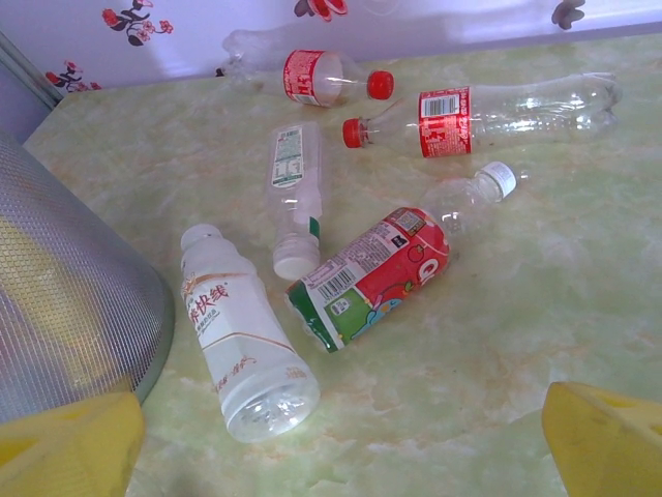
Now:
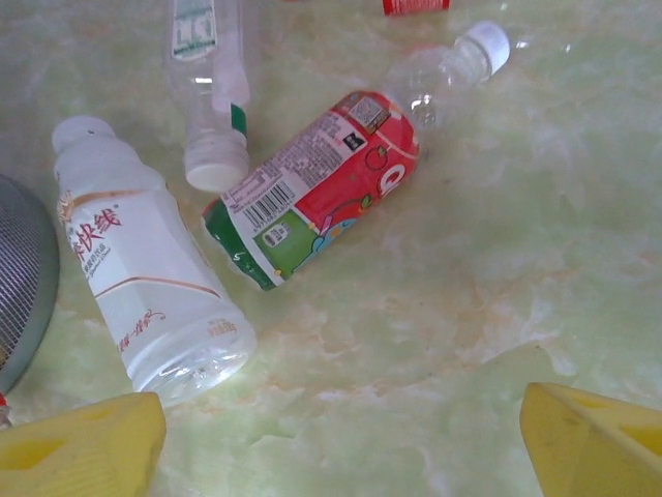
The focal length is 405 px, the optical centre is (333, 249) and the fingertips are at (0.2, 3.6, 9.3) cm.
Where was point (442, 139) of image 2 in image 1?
[467, 242]
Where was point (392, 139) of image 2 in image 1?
[427, 240]
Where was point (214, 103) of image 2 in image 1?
[296, 217]
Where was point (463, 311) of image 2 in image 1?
[491, 378]
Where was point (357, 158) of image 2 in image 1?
[401, 253]
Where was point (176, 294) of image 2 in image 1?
[264, 346]
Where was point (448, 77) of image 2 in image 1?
[471, 198]
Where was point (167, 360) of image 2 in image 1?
[254, 393]
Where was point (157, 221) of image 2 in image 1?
[253, 295]
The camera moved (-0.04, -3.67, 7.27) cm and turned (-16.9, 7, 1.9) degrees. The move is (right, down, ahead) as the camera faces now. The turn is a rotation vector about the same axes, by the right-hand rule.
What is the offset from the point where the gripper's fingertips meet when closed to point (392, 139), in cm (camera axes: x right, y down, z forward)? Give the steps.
In image 1: (427, 240)
Lens distortion: small
With the camera's turn undone = (427, 240) rotated by (16.9, -7, -1.9) degrees = (377, 115)
Parallax in y = 115 − 139 = -24 px
Pixels from centre = 115 − 249 = -134 px
Depth = (focal length × move down − pixels from centre × move ahead) / parallax = (405 × (-3.67) − (-134) × 7.27) / (-24) = (-1486.35 − (-974.18)) / (-24) = -512.17 / (-24) = 21.3 cm
Right of the camera = (x − centre x) × depth / focal length = (392 − 333) × 21.3 / 405 = 3.1 cm
Down from the camera = (y − centre y) × depth / focal length = (139 − 249) × 21.3 / 405 = -5.8 cm
Offset = (right, down, depth) − fingertips = (3.1, -5.8, 21.3) − (0.2, 3.6, 9.3) = (2.9, -9.4, 12.0) cm
Would the fingertips close on that exact spot? no
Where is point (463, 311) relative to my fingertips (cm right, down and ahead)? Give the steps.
In image 1: (491, 378)
Lens distortion: small
With the camera's turn undone = (491, 378) rotated by (16.9, -7, -1.9) degrees = (432, 248)
Parallax in y = 248 − 311 = -63 px
Pixels from centre = 248 − 249 = -1 px
Depth = (focal length × move down − pixels from centre × move ahead) / parallax = (405 × (-3.67) − (-1) × 7.27) / (-63) = (-1486.35 − (-7.27)) / (-63) = -1479.08 / (-63) = 23.5 cm
Right of the camera = (x − centre x) × depth / focal length = (463 − 333) × 23.5 / 405 = 7.5 cm
Down from the camera = (y − centre y) × depth / focal length = (311 − 249) × 23.5 / 405 = 3.6 cm
Offset = (right, down, depth) − fingertips = (7.5, 3.6, 23.5) − (0.2, 3.6, 9.3) = (7.3, 0.0, 14.2) cm
Would the fingertips close on that exact spot? no
